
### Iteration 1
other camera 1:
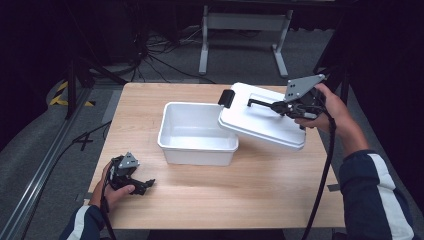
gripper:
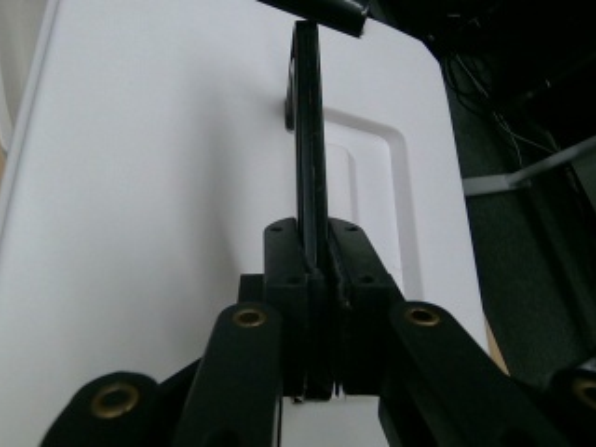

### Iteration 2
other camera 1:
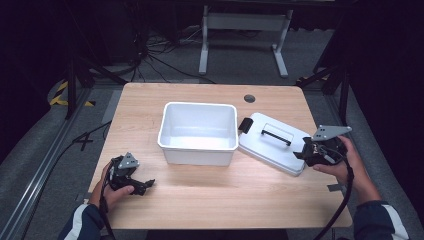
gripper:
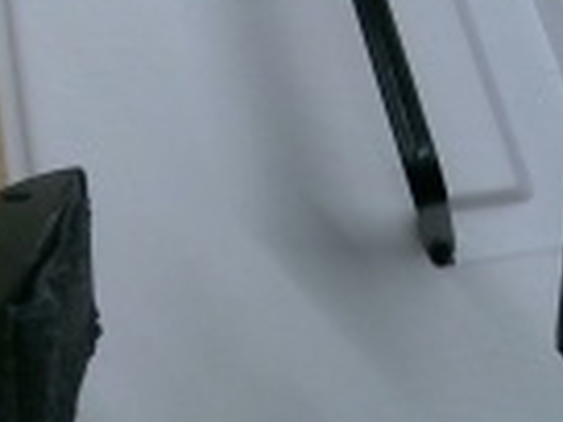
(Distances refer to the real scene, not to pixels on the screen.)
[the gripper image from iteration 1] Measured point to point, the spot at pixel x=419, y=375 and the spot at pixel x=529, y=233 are 1.83 m apart.
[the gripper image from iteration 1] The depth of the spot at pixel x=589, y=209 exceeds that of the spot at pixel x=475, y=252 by 0.32 m.
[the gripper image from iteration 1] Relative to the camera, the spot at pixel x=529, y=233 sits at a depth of 1.65 m.
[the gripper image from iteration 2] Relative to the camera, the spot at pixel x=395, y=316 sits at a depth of 0.19 m.
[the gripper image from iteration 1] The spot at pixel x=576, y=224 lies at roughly 1.83 m from the camera.
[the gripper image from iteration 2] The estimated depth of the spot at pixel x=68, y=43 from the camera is 0.20 m.
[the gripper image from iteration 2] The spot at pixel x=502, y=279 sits 0.20 m from the camera.
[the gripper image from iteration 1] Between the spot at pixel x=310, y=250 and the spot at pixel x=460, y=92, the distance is 1.86 m.
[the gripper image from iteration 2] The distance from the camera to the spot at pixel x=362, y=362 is 0.19 m.
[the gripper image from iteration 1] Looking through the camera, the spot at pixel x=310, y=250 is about 0.10 m away.
